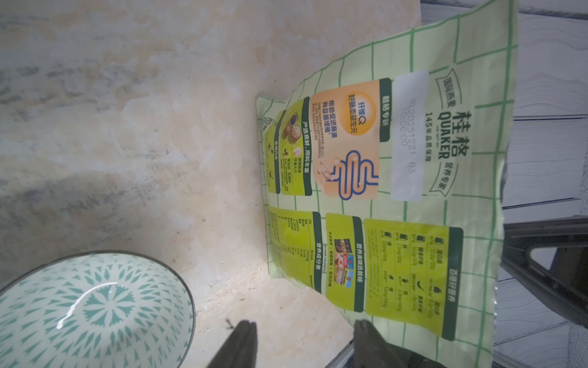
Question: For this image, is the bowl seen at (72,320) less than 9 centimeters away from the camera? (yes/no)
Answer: no

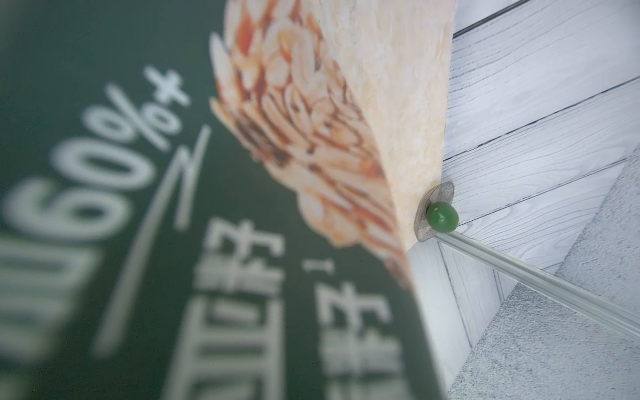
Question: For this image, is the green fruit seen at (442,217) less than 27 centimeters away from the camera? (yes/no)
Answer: no

